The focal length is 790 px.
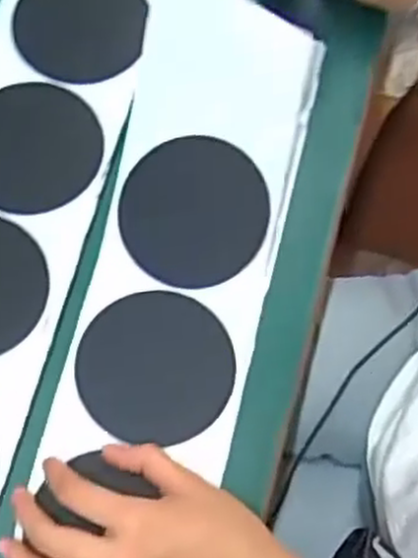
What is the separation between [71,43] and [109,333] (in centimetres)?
19.7

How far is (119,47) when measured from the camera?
52.3 cm

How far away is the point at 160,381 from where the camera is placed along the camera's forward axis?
0.468m

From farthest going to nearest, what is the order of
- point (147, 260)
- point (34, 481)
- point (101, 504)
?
point (147, 260) > point (34, 481) > point (101, 504)

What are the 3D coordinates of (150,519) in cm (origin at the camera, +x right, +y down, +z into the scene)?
(-3.0, 12.2, 39.5)

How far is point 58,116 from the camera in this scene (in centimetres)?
53.2

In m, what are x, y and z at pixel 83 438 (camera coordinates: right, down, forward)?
(-0.073, 0.093, 0.455)

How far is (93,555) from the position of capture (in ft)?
1.294

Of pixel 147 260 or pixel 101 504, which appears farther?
pixel 147 260

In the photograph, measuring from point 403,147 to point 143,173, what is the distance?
610mm

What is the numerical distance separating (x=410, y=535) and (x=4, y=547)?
0.226m

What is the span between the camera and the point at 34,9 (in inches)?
20.86

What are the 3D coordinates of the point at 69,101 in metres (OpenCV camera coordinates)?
(-0.095, -0.121, 0.534)

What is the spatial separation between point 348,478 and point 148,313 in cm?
25.0

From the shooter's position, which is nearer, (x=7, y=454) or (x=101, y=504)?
(x=101, y=504)

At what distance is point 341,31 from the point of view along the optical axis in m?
0.543

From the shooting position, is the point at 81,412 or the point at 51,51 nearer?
the point at 81,412

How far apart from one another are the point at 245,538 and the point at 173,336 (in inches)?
4.97

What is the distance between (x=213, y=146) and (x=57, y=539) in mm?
247

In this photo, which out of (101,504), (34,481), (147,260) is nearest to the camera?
(101,504)

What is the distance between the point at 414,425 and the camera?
1.689 feet

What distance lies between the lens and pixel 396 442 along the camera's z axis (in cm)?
52.0

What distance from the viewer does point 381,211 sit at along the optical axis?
108.0 cm
